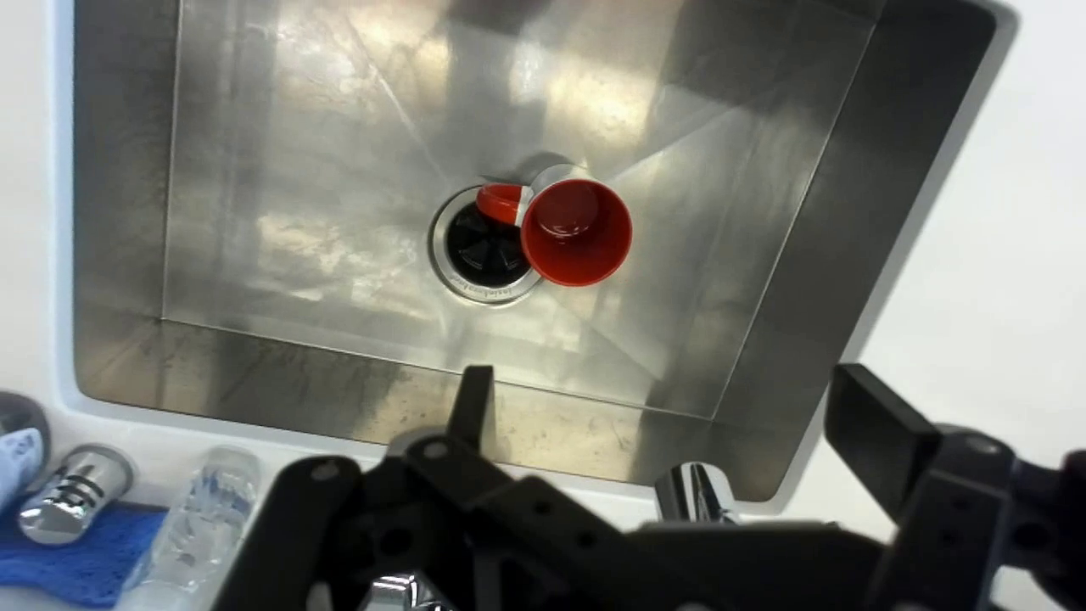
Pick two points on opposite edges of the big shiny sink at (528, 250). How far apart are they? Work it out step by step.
True size ≈ 59.0 cm
Endpoints: (75, 250), (891, 250)
Apparent size = 891 − 75 = 816 px
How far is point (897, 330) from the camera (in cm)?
49.4
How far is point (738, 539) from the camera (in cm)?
9.5
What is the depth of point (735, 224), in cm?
62.0
